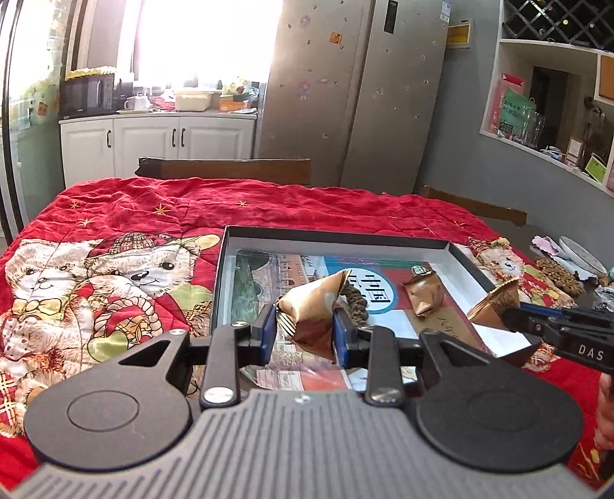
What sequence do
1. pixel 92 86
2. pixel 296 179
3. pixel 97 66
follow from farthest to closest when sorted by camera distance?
1. pixel 97 66
2. pixel 92 86
3. pixel 296 179

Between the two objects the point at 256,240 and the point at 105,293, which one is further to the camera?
the point at 256,240

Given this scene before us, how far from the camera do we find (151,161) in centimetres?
61.3

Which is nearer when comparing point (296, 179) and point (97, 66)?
point (296, 179)

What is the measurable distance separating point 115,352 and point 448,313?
33.8 centimetres

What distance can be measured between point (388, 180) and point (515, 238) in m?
0.942

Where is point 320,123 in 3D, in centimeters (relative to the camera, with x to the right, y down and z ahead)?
(8.0, -57.7, 128.6)

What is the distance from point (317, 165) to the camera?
1.386 metres

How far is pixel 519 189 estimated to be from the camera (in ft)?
3.065

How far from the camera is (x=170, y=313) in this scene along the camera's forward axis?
9.45 inches

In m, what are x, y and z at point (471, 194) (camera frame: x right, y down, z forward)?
(0.818, -0.239, 1.208)

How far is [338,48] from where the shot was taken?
110.3cm

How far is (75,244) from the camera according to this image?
0.939 feet

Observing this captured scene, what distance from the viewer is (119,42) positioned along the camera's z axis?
133.2cm

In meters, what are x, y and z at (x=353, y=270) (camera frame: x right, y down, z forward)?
(0.060, 0.031, 0.339)

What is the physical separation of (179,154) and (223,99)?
444mm

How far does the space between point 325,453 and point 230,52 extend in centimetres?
219.0

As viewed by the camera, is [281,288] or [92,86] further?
[92,86]

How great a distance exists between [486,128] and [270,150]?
1.058 m

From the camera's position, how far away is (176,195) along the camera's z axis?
45.4cm

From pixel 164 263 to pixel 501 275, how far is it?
0.506 metres

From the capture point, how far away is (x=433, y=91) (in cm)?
128.2

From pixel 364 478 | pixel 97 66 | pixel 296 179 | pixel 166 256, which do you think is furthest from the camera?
pixel 97 66
